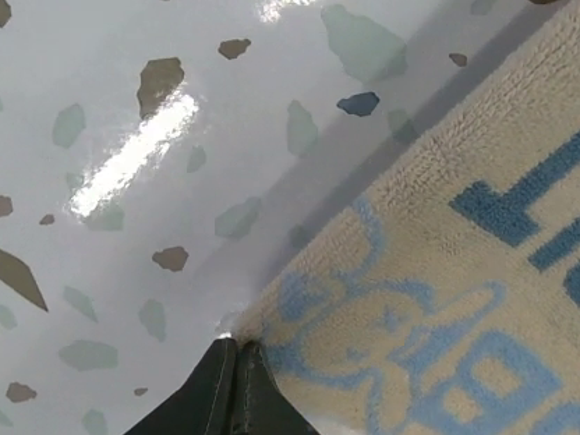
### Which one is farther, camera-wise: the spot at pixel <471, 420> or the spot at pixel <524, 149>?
The spot at pixel <471, 420>

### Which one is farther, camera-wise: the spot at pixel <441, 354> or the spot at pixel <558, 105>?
The spot at pixel <441, 354>

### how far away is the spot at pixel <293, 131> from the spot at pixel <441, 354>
Around 8.0 centimeters

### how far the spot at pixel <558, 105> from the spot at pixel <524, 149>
Around 1.3 centimeters

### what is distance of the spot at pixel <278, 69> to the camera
Around 15.3 centimeters

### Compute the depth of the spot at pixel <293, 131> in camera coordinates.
Around 15.8 centimeters

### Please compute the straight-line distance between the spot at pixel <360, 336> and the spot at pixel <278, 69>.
Around 8.0 centimeters

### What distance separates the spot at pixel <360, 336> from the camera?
Around 15.8 centimeters

